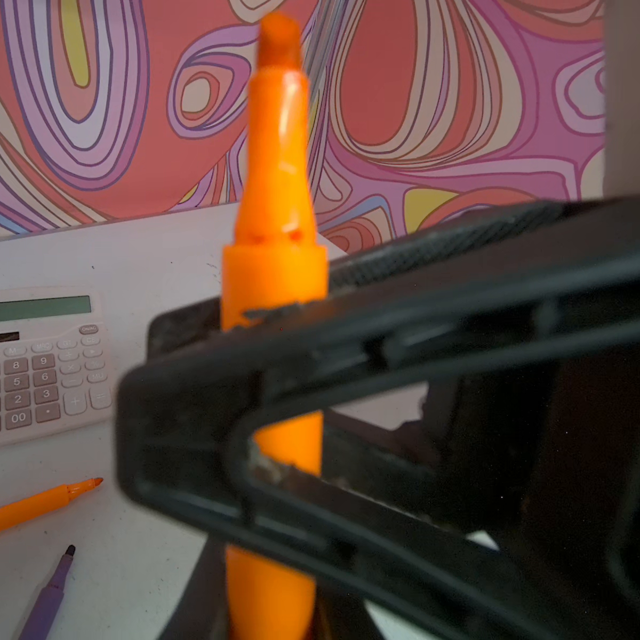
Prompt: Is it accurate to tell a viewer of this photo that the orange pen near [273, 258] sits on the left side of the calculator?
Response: No.

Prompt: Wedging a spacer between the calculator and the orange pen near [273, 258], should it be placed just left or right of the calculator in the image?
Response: Right.

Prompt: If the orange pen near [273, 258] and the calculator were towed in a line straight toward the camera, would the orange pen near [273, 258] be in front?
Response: Yes.

